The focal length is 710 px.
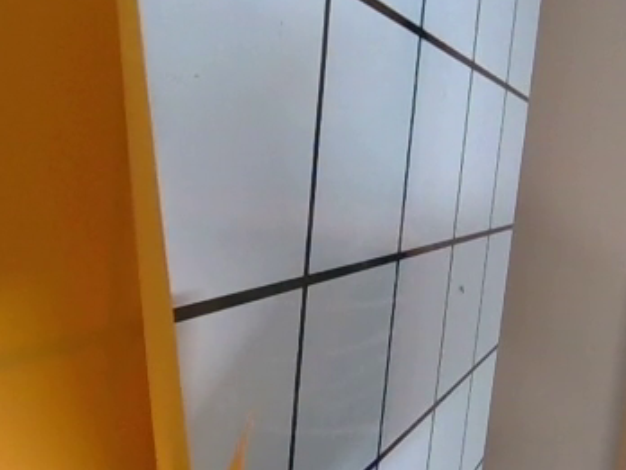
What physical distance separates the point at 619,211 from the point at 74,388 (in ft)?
1.898

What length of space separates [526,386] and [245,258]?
0.523m

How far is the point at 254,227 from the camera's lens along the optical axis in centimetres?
20.9

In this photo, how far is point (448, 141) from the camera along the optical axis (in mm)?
393

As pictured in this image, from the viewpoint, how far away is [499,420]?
0.675 meters

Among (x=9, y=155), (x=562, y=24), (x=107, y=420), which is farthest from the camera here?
(x=562, y=24)

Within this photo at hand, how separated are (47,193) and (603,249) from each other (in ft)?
1.925

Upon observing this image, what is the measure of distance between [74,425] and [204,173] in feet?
0.233

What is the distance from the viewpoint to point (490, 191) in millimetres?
501

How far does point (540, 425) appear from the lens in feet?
2.178

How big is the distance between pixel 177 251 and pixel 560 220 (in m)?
0.533

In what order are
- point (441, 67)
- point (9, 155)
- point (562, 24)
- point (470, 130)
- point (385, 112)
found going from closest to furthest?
1. point (9, 155)
2. point (385, 112)
3. point (441, 67)
4. point (470, 130)
5. point (562, 24)

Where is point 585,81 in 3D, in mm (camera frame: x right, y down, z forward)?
(228, -128, 635)

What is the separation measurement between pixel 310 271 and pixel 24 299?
0.431 ft

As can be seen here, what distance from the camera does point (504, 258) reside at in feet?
1.912

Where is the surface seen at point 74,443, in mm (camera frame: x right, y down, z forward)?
(-51, 44, 145)

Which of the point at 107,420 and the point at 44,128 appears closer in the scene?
the point at 44,128

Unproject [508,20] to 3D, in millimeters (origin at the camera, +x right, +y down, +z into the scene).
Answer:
(126, -139, 489)

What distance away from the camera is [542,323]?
2.155ft

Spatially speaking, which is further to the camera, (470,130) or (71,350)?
(470,130)

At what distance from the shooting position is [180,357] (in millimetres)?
181

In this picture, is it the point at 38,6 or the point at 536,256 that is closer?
the point at 38,6

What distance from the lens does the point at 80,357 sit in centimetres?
14.4
